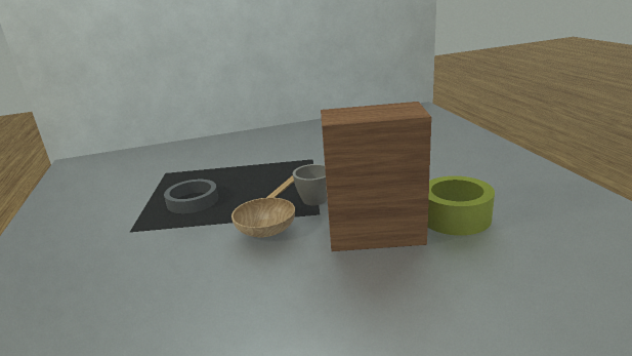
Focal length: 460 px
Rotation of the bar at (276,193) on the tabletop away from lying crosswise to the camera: 65 deg
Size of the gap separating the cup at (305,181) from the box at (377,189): 6.4 cm
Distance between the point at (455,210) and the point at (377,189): 12.7 cm
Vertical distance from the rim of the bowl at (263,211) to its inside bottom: 2.8 cm
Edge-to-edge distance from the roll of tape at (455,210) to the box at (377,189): 0.7 cm
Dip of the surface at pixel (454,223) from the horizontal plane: 90 deg
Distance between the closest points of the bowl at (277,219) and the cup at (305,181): 3.8 cm
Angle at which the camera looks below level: 24 deg
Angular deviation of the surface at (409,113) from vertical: 89 deg
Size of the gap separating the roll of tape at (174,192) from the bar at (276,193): 9.1 cm
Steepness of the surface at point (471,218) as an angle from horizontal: 90 deg
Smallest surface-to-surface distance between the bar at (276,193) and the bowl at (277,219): 5.3 cm
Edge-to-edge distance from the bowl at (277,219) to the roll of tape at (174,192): 9.4 cm
